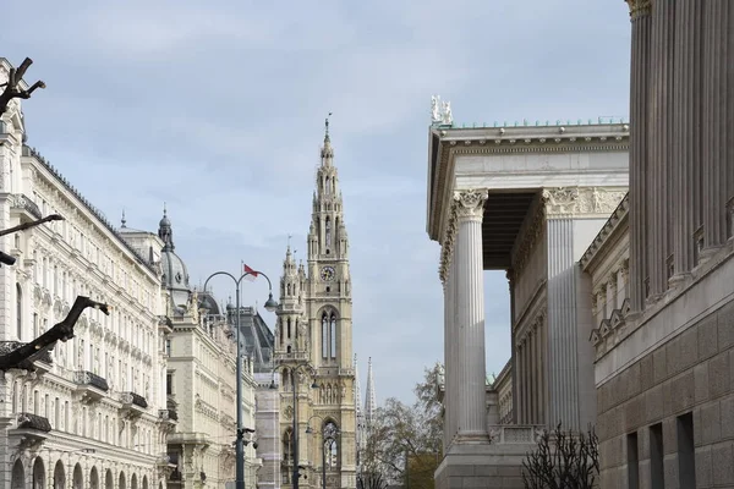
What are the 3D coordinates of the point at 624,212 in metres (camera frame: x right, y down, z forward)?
(8.21, -1.03, 47.62)

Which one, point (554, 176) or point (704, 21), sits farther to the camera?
point (554, 176)

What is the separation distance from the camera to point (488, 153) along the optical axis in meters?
55.2

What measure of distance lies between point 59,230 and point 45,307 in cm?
517

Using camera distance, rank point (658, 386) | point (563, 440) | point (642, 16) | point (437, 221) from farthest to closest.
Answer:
point (437, 221) > point (563, 440) > point (642, 16) > point (658, 386)

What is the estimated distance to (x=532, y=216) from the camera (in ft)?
203

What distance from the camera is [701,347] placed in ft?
60.6

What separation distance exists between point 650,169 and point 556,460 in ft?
85.0

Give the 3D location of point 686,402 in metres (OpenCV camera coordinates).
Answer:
(4.16, 2.06, 19.45)

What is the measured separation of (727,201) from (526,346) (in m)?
54.0

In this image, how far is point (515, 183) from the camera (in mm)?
55250

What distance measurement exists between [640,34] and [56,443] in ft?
161

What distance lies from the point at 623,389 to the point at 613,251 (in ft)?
88.1

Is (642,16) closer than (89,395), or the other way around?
(642,16)

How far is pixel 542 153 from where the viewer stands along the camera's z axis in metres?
54.9

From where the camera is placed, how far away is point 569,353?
53.7 metres

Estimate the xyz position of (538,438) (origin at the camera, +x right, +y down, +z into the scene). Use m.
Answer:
(6.21, 7.01, 54.00)

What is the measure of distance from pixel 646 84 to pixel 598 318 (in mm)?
28763

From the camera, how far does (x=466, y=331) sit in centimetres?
5428

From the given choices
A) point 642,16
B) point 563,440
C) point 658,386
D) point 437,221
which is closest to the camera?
point 658,386

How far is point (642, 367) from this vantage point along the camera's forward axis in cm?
2230

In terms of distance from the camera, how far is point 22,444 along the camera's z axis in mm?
62594

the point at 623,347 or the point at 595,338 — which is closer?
the point at 623,347
